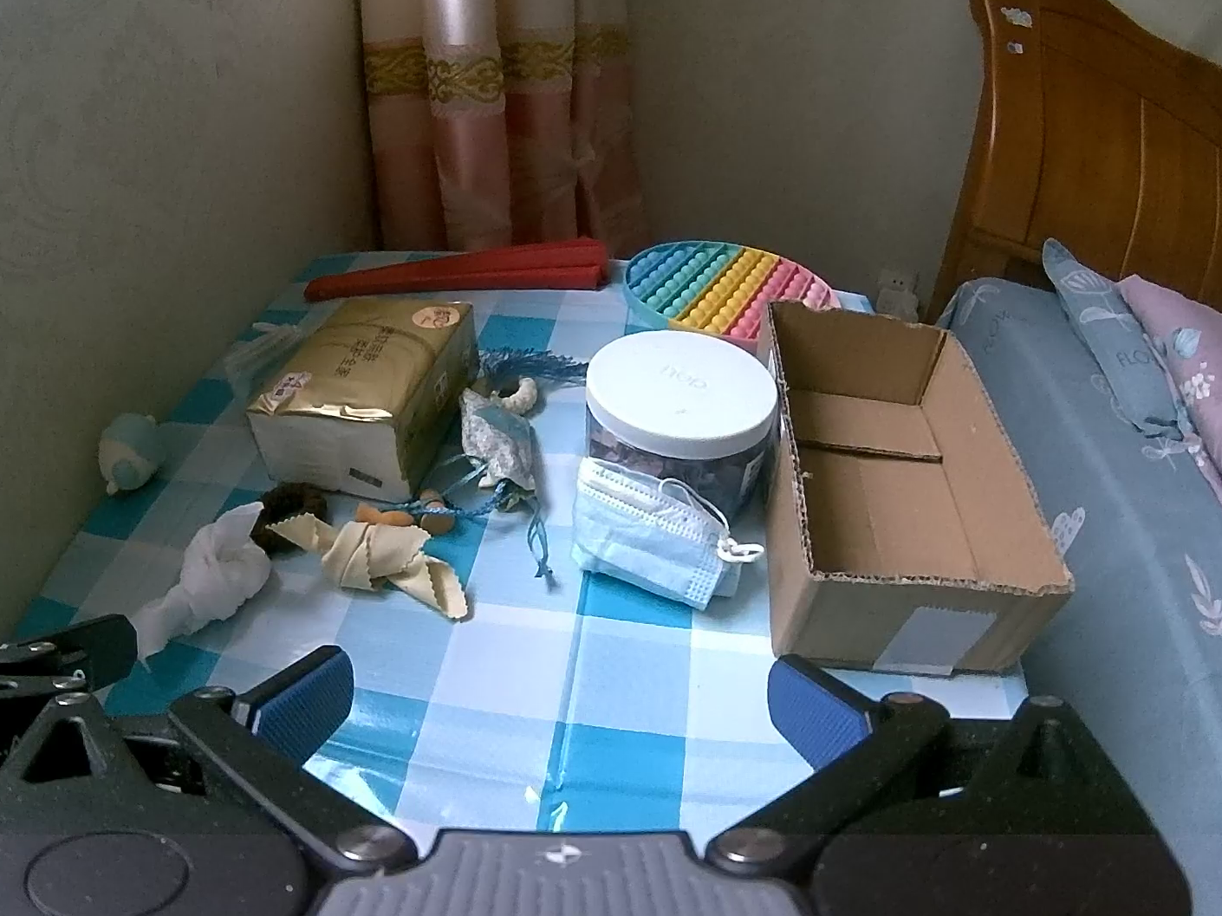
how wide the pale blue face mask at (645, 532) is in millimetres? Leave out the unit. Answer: 52
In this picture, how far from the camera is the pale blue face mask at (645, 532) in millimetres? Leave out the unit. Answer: 288
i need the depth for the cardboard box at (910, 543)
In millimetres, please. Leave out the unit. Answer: 323
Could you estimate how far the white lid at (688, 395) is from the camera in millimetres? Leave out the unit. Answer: 306
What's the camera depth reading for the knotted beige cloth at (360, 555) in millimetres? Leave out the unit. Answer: 295
